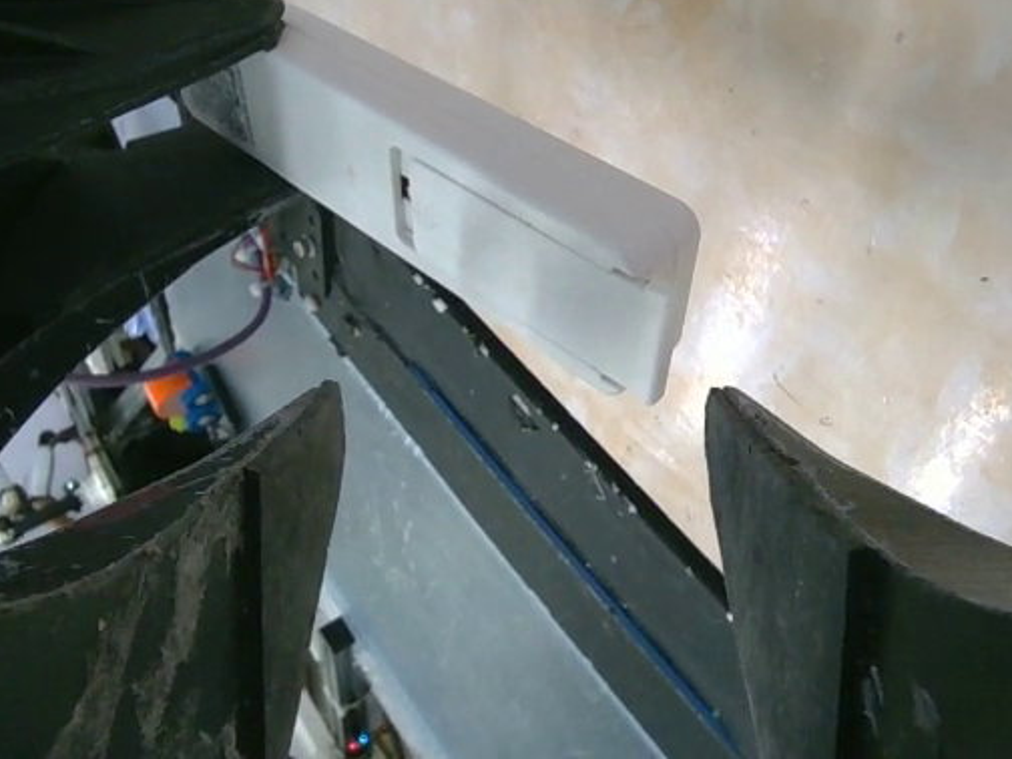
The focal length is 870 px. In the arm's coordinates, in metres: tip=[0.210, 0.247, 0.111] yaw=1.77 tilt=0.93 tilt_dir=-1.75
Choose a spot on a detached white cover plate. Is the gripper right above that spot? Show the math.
Detached white cover plate: pixel (549, 237)
Going straight down, the gripper lands at: (597, 365)
Gap right in the image ≈ -0.010 m
Gap up in the image ≈ 0.023 m
Image right, in the arm's axes = (cos(yaw), sin(yaw)) = (cos(1.77), sin(1.77)) = (-0.198, 0.980)
Image up, in the arm's axes = (-sin(yaw), cos(yaw)) = (-0.980, -0.198)
Move = gap right × image right + gap up × image up = -0.010 × (-0.198, 0.980) + 0.023 × (-0.980, -0.198) = (-0.021, -0.014) m
Goal = tip + move = (0.210, 0.247) + (-0.021, -0.014) = (0.189, 0.233) m
Distance to move = √((-0.021)² + (-0.014)²) = 0.025 m
Lined up (within 0.02 m)? 0.025 ≥ 0.02, so no
